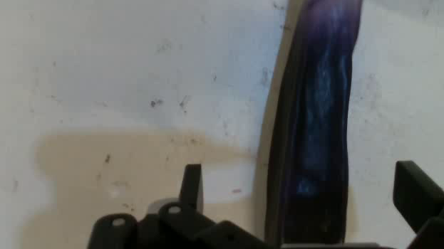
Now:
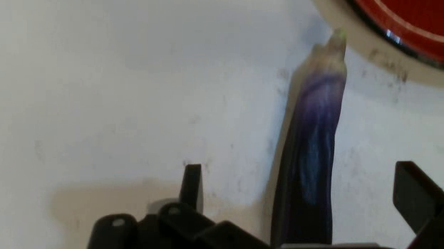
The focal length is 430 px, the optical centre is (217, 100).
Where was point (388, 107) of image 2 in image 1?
[417, 22]
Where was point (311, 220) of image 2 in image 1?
[320, 168]
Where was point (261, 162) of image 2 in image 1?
[254, 98]
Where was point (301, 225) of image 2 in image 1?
[307, 175]
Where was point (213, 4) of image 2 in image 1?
out of view
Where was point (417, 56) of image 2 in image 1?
out of view
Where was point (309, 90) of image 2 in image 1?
out of view
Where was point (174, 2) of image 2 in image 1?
out of view
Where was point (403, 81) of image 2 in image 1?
out of view
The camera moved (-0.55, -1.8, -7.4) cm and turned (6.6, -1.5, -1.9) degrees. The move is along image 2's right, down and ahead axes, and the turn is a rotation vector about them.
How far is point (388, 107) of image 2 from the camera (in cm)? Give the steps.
Match in image 1: (417, 22)
Lens distortion: small
With the camera's turn undone = (417, 22) rotated by (-6.6, 1.5, 1.9) degrees = (430, 78)
Disparity in x = 430 − 388 = 42 px
Pixels from centre = 430 − 217 = 213 px
Depth = (focal length × move right − pixels from centre × move ahead) ÷ disparity = (430 × (-0.55) − 213 × (-7.4)) ÷ 42 = (-236.5 − (-1576.2)) ÷ 42 = 1339.7 ÷ 42 = 31.9 cm
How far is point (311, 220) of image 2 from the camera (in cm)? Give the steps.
Match in image 1: (320, 168)
Lens distortion: small
With the camera's turn undone = (320, 168) rotated by (-6.6, 1.5, 1.9) degrees = (332, 224)
Disparity in x = 332 − 311 = 21 px
Pixels from centre = 332 − 217 = 115 px
Depth = (focal length × move right − pixels from centre × move ahead) ÷ disparity = (430 × (-0.55) − 115 × (-7.4)) ÷ 21 = (-236.5 − (-851)) ÷ 21 = 614.5 ÷ 21 = 29.3 cm
